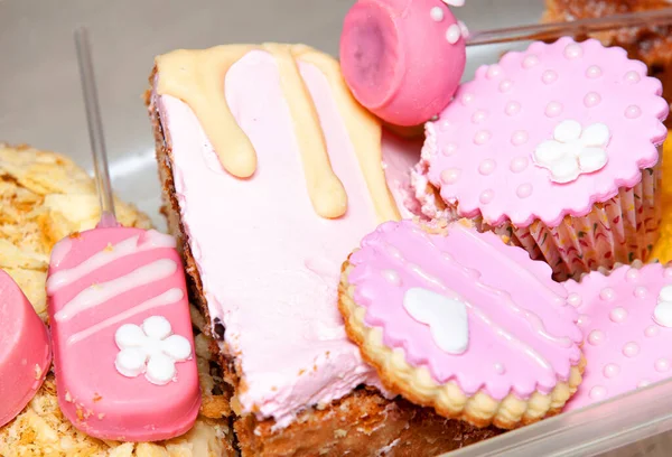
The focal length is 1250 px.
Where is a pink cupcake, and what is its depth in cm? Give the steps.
Pixel: (552, 155)
Edge pixels: (425, 150), (658, 159)
Apparent span = √((658 - 425)² + (159 - 150)²) = 233 px
Real span ≈ 6.3 cm
Distance = focal length · real span / apparent span = 1250 · 6.3 / 233 = 33.8 cm
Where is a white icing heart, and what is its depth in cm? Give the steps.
Pixel: (440, 318)
Edge pixels: (409, 289), (467, 345)
Apparent span = √((467 - 409)² + (345 - 289)²) = 81 px
Real span ≈ 1.9 cm
Distance = focal length · real span / apparent span = 1250 · 1.9 / 81 = 29.3 cm
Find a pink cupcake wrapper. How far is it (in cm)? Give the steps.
Pixel: (594, 231)
Edge pixels: (479, 229), (661, 213)
Apparent span = √((661 - 479)² + (229 - 213)²) = 183 px
Real span ≈ 5.0 cm
Distance = focal length · real span / apparent span = 1250 · 5.0 / 183 = 34.2 cm
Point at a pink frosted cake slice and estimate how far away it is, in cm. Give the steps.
Pixel: (283, 239)
Edge pixels: (233, 47), (337, 454)
Apparent span = √((337 - 233)² + (454 - 47)²) = 420 px
Real span ≈ 11.0 cm
Distance = focal length · real span / apparent span = 1250 · 11.0 / 420 = 32.7 cm
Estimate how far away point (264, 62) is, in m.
0.351
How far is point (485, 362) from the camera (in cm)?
29.1
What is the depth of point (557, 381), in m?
0.297
